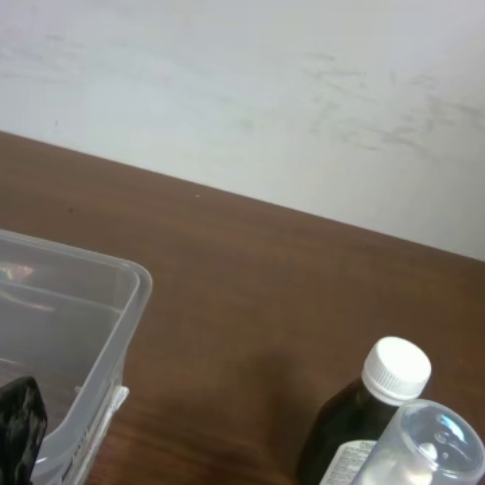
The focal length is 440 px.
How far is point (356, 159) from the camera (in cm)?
59.0
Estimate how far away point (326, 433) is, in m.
0.239
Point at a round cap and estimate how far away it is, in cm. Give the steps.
Position in the image: (398, 368)
Endpoints: (381, 400), (410, 342)
Apparent span = √((410 − 381)² + (400 − 342)²) = 65 px
Actual span ≈ 3.3 cm
Distance = focal length × actual span / apparent span = 440 × 3.3 / 65 = 22.3 cm
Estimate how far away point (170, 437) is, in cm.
27.7
